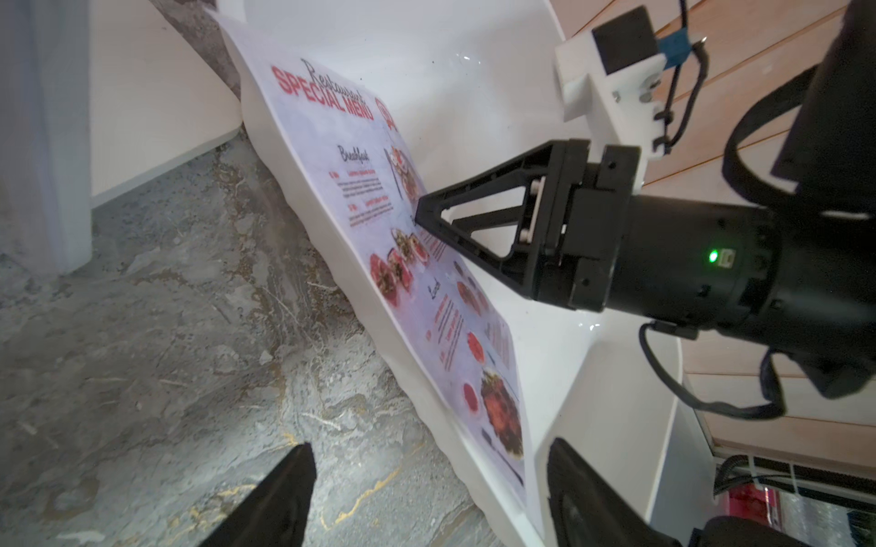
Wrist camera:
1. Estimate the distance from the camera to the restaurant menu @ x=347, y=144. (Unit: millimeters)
135
